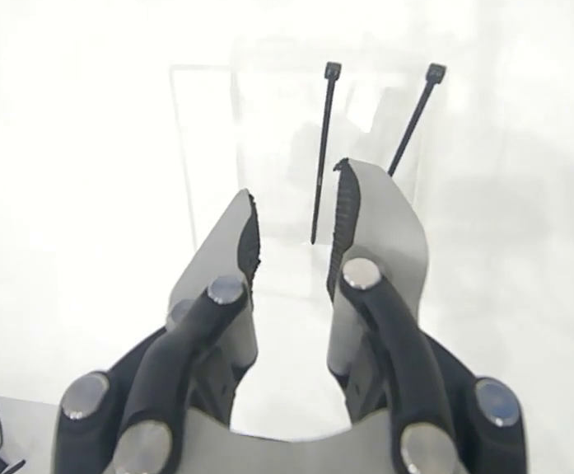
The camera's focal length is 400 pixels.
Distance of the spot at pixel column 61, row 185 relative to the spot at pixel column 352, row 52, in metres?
0.188 m

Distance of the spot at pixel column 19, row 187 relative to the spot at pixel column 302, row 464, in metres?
0.253 m

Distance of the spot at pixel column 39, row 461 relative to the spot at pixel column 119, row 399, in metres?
2.935 m

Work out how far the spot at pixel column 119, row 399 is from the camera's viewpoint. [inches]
2.7 in

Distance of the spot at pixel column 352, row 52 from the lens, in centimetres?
14.4 cm

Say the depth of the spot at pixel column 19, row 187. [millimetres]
238 mm

